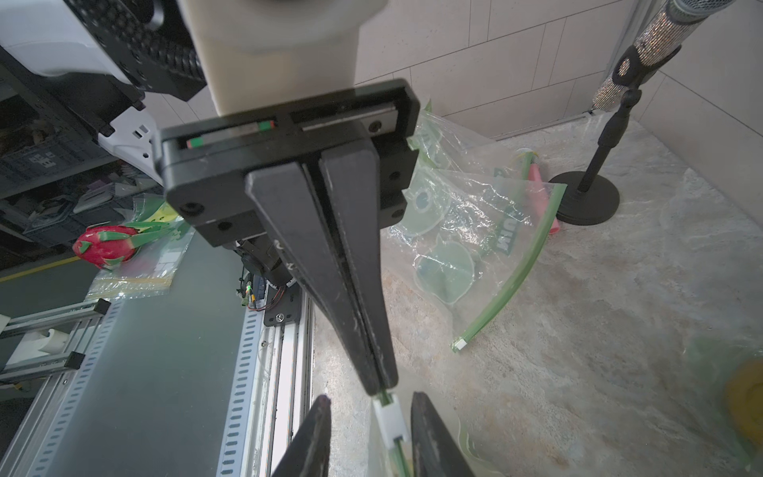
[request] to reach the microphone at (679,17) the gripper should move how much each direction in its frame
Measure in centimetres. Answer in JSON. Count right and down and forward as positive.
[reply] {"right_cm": 30.1, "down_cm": -16.3, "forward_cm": 27.2}
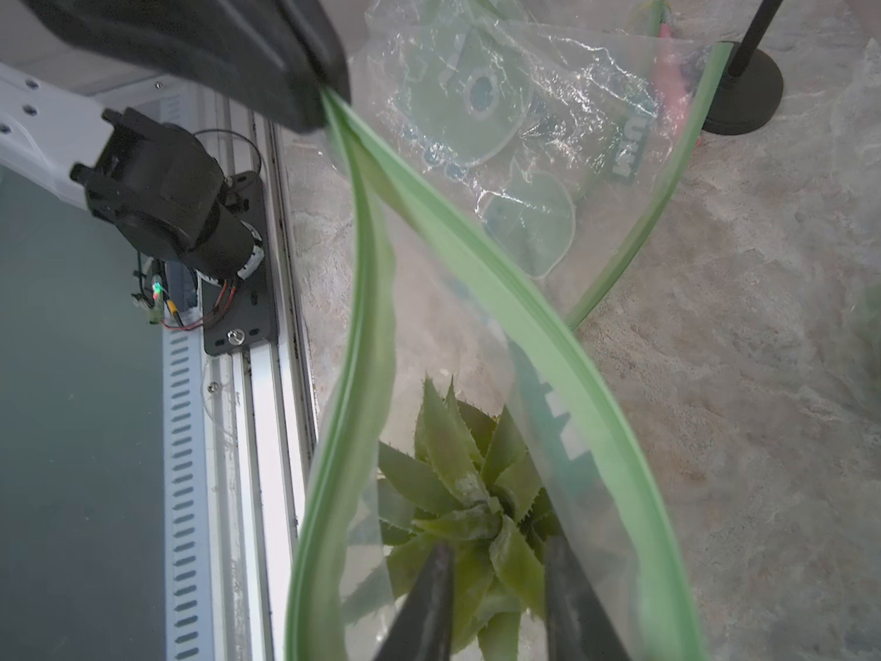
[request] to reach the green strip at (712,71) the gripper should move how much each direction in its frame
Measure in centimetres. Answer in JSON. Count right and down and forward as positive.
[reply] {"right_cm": 15.8, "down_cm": -12.0, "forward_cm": 28.5}
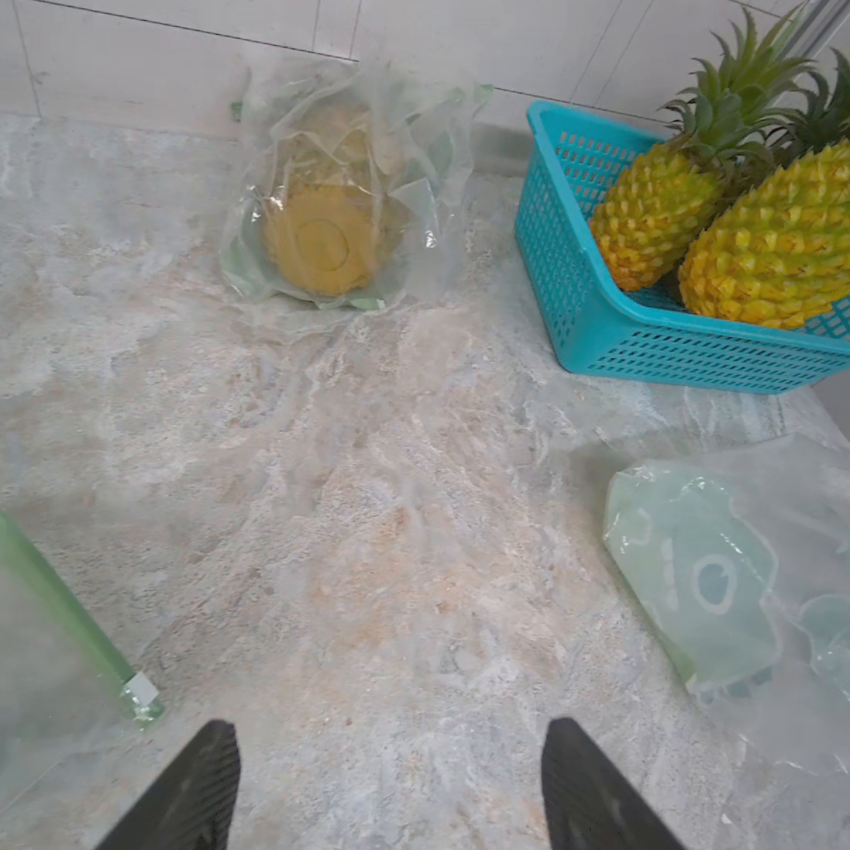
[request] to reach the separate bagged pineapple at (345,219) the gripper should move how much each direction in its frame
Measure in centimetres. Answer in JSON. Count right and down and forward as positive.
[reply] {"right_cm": -3.1, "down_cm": -5.5, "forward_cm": 29.5}
